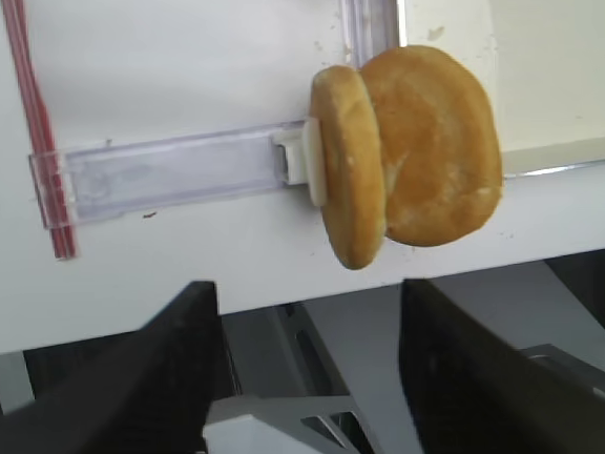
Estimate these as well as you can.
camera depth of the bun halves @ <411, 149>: 22.7 centimeters
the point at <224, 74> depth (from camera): 26.4 centimeters
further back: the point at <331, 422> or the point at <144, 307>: The point at <331, 422>
